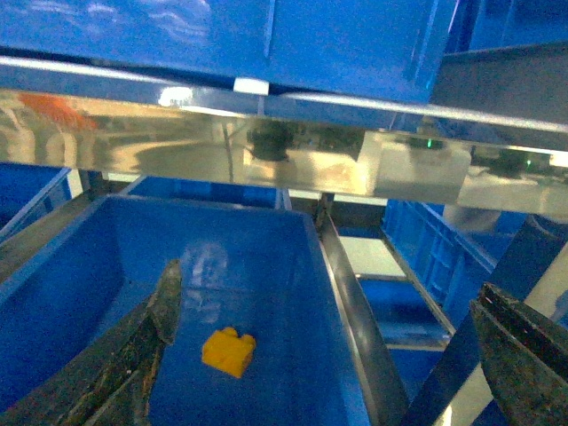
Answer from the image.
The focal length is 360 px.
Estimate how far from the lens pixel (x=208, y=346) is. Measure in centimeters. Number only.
50.8
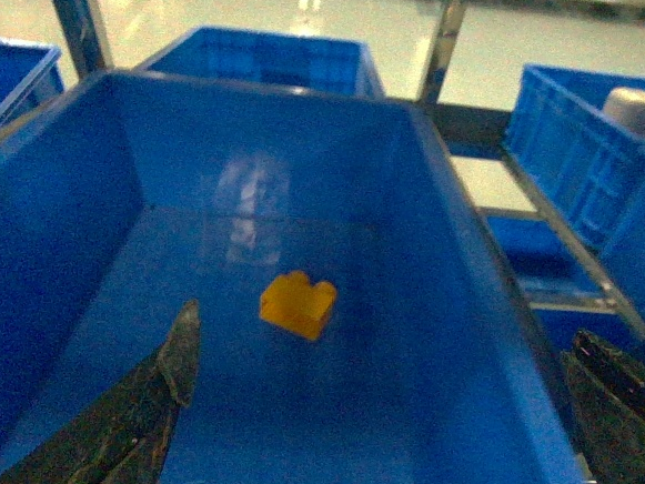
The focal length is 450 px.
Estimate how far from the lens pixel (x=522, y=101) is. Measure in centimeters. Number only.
88.6
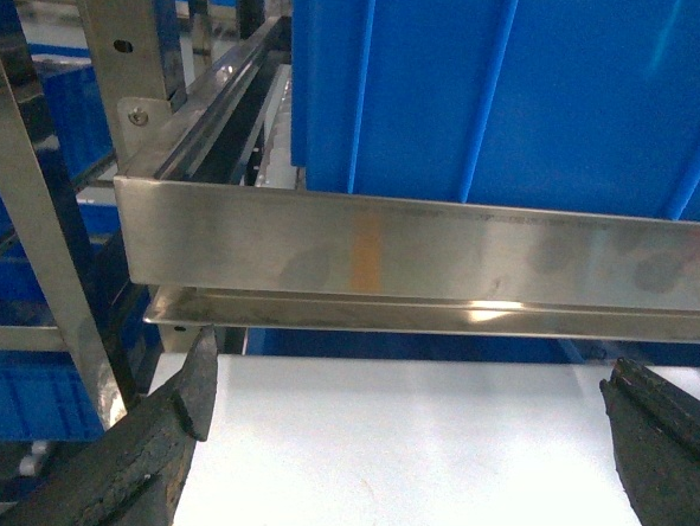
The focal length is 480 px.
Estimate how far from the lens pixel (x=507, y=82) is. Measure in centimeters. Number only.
24.8
